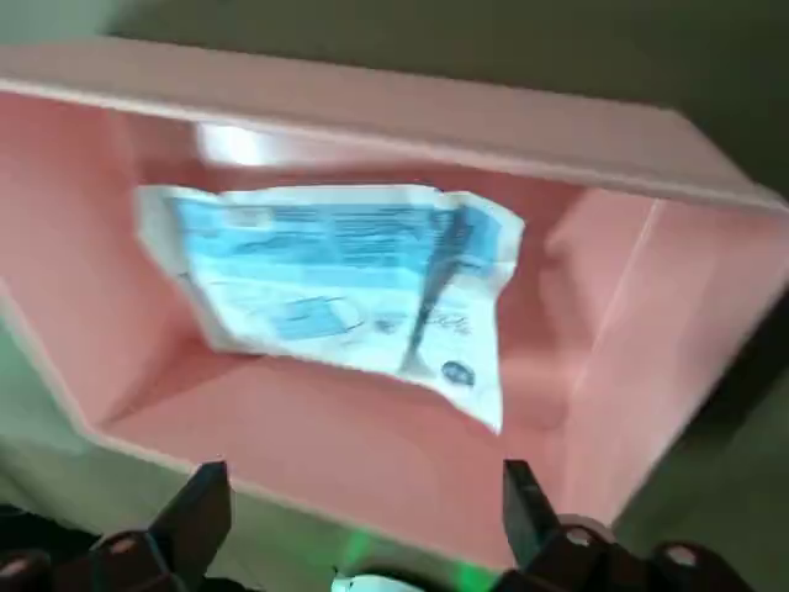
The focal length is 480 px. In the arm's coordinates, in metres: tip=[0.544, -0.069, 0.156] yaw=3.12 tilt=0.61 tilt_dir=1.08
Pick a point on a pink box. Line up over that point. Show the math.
Pink box: pixel (654, 264)
Going straight down, the gripper lands at: (451, 265)
Offset right in the image ~ 0.093 m
Offset up in the image ~ 0.020 m
Image right, in the arm's axes = (cos(yaw), sin(yaw)) = (cos(3.12), sin(3.12)) = (-1.000, 0.022)
Image up, in the arm's axes = (-sin(yaw), cos(yaw)) = (-0.022, -1.000)
Move = offset right * image right + offset up * image up = 0.093 * (-1.000, 0.022) + 0.020 * (-0.022, -1.000) = (-0.093, -0.018) m
New position = tip + move = (0.544, -0.069) + (-0.093, -0.018) = (0.451, -0.087) m
Distance to move = sqrt((-0.093)**2 + (-0.018)**2) = 0.095 m
Lined up before moving (within 0.02 m)? 0.095 >= 0.02, so no
